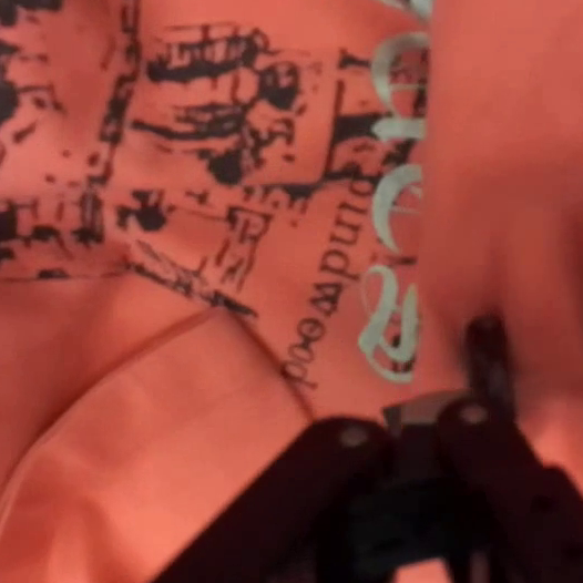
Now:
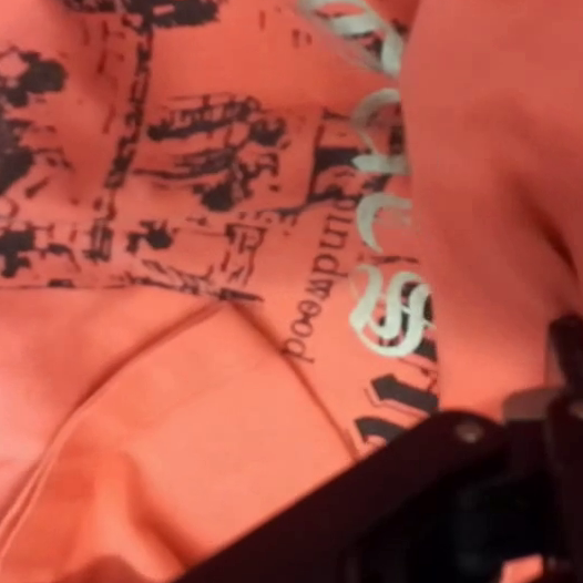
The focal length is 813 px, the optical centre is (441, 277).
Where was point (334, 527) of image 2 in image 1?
on the gripper
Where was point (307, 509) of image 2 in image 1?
on the gripper
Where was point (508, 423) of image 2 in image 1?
on the gripper
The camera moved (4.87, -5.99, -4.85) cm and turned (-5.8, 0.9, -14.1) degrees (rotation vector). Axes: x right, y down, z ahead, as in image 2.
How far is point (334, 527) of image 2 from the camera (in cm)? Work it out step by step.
Same point in image 1: it moves with the camera, so can't triangulate
Depth ≈ 9.9 cm
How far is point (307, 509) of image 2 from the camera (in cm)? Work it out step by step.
Same point in image 1: it moves with the camera, so can't triangulate
Depth ≈ 10.3 cm
